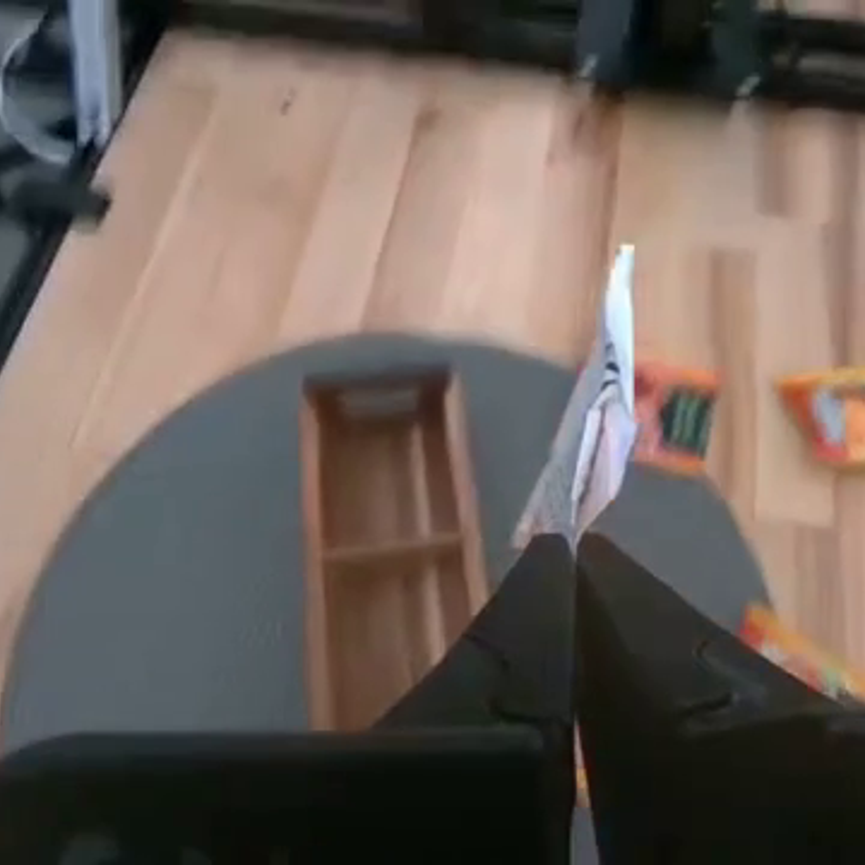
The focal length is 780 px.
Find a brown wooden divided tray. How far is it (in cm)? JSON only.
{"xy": [390, 503], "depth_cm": 40.1}
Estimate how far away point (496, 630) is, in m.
0.07
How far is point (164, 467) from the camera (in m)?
0.41
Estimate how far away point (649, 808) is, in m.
0.07
